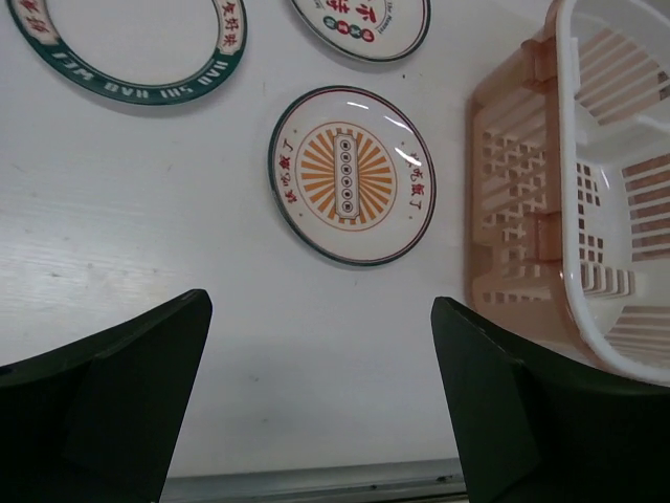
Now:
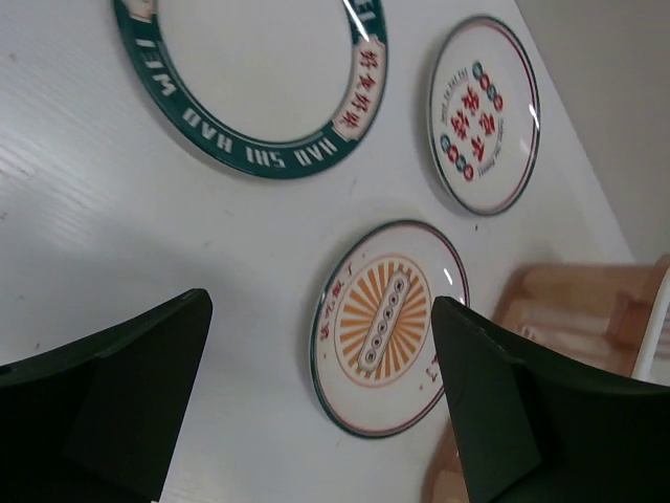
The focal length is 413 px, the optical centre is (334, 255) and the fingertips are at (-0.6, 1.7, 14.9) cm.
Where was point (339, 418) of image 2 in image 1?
[342, 257]
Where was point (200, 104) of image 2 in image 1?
[115, 78]
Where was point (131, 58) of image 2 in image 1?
[53, 65]
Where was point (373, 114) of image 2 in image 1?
[244, 26]
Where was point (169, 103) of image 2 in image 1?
[91, 83]
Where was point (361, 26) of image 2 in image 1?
out of view
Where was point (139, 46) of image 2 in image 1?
[56, 58]
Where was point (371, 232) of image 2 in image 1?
[288, 109]
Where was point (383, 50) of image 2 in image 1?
out of view
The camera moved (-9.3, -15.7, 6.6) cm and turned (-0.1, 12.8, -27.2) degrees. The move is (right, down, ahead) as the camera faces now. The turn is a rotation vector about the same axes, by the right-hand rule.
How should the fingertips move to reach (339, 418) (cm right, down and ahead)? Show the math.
In image 1: (342, 257)
Lens distortion: small
Without the rotation = (342, 257) rotated by (0.1, -12.8, 27.2) degrees = (250, 238)
Disparity in y = 238 − 418 = -180 px
Pixels from centre = 238 − 255 = -17 px
Depth = (focal length × move down − pixels from centre × move ahead) / disparity = (413 × (-15.7) − (-17) × 6.6) / (-180) = (-6484.1 − (-112.2)) / (-180) = -6371.9 / (-180) = 35.4 cm
Right of the camera = (x − centre x) × depth / focal length = (339 − 334) × 35.4 / 413 = 0.4 cm
Down from the camera = (y − centre y) × depth / focal length = (418 − 255) × 35.4 / 413 = 14.0 cm
From the fingertips = (right, down, depth) − fingertips = (0.4, 14.0, 35.4) − (-0.6, 1.7, 14.9) = (1.0, 12.3, 20.5) cm
Would closing now pinch that exact spot? no
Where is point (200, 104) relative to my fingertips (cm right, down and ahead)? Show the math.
In image 1: (115, 78)
Lens distortion: small
Without the rotation = (115, 78) rotated by (0.1, -12.8, 27.2) degrees = (111, -60)
Disparity in y = -60 − 104 = -164 px
Pixels from centre = -60 − 255 = -315 px
Depth = (focal length × move down − pixels from centre × move ahead) / disparity = (413 × (-15.7) − (-315) × 6.6) / (-164) = (-6484.1 − (-2079)) / (-164) = -4405.1 / (-164) = 26.9 cm
Right of the camera = (x − centre x) × depth / focal length = (200 − 334) × 26.9 / 413 = -8.7 cm
Down from the camera = (y − centre y) × depth / focal length = (104 − 255) × 26.9 / 413 = -9.8 cm
From the fingertips = (right, down, depth) − fingertips = (-8.7, -9.8, 26.9) − (-0.6, 1.7, 14.9) = (-8.1, -11.5, 12.0) cm
Would closing now pinch that exact spot? no
